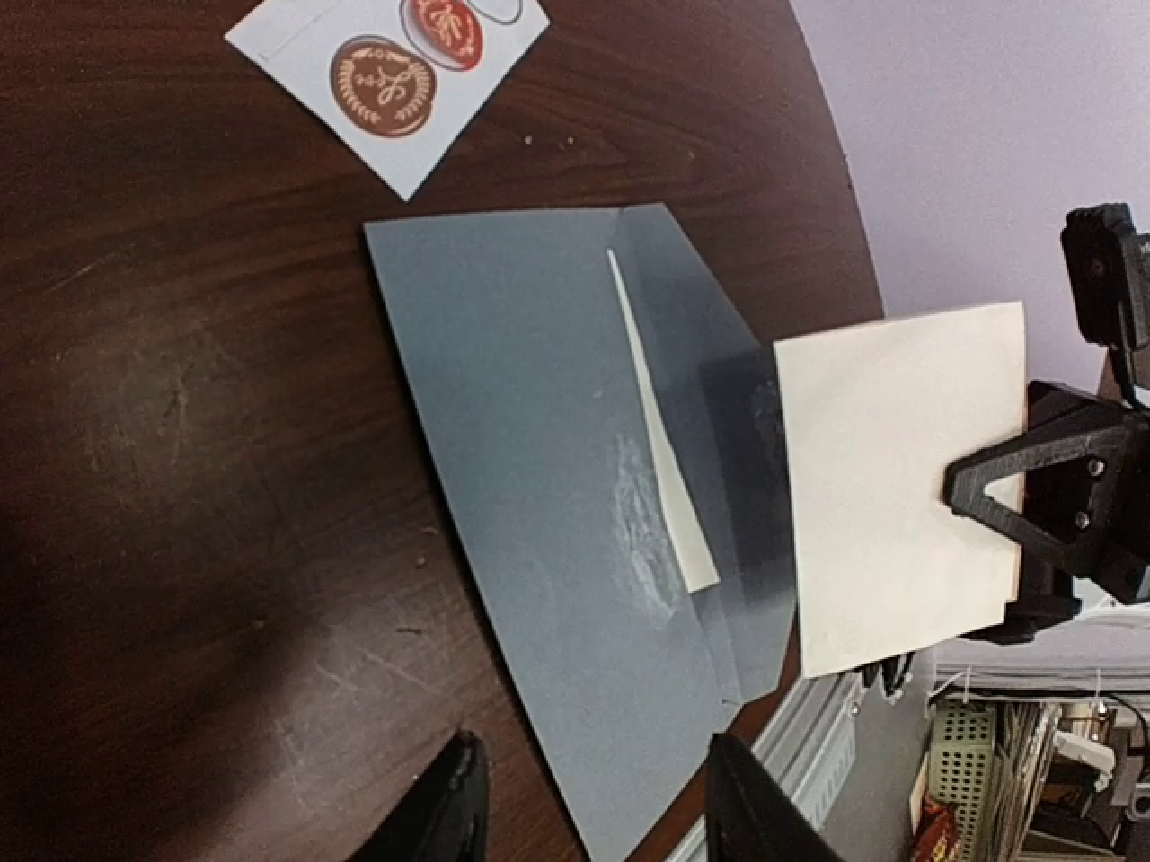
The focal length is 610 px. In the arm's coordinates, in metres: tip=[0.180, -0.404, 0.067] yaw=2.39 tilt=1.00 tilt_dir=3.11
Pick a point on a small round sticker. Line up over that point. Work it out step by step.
Small round sticker: pixel (381, 85)
Going straight down, the gripper lands at: (400, 695)
Error right in the image ≈ -0.024 m
Error up in the image ≈ 0.157 m
Image right, in the arm's axes = (cos(yaw), sin(yaw)) = (cos(2.39), sin(2.39)) = (-0.731, 0.683)
Image up, in the arm's axes = (-sin(yaw), cos(yaw)) = (-0.683, -0.731)
Move = error right × image right + error up × image up = -0.024 × (-0.731, 0.683) + 0.157 × (-0.683, -0.731) = (-0.090, -0.131) m
Goal = tip + move = (0.180, -0.404) + (-0.090, -0.131) = (0.090, -0.535) m
Distance to move = √((-0.090)² + (-0.131)²) = 0.159 m
Lined up already (within 0.02 m)? 0.159 ≥ 0.02, so no
